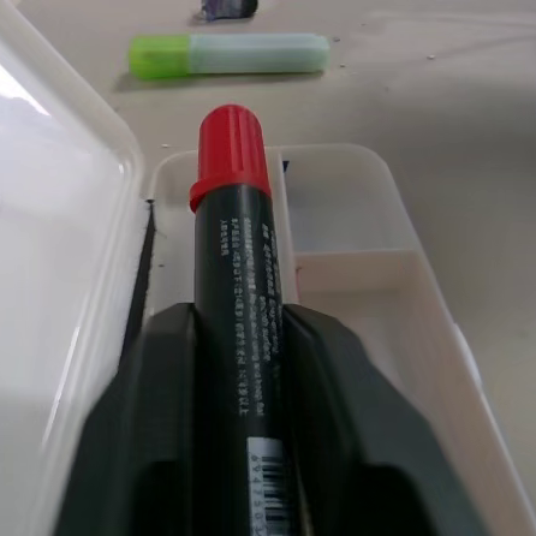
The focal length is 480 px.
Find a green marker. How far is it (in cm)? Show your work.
Pixel: (183, 54)
Endpoints: (129, 57), (328, 52)
Span in pixels = sqrt((328 - 129)**2 + (57 - 52)**2) = 199 px
Physical span ~ 10.7 cm
Distance = focal length * physical span / span in pixels = 480 * 10.7 / 199 = 25.8 cm
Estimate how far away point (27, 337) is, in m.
0.11
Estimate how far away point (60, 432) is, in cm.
10.5
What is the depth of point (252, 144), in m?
0.12
